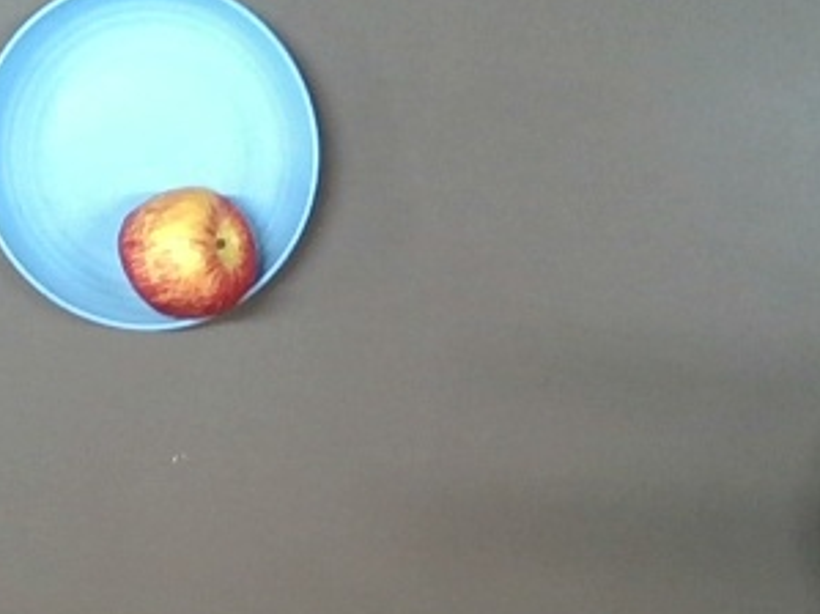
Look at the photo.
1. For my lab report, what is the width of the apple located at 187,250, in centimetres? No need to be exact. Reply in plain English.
To fit around the apple located at 187,250, the fingers should spread 7 centimetres.
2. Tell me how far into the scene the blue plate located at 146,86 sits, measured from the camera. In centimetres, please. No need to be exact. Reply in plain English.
The depth of the blue plate located at 146,86 is 62 centimetres.
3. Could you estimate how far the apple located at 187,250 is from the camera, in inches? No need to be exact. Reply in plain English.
Seen from the camera, the apple located at 187,250 lies at a depth of 23 inches.
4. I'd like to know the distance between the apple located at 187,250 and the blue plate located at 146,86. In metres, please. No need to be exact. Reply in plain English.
The real-world distance between the apple located at 187,250 and the blue plate located at 146,86 is approximately 0.11 metres.
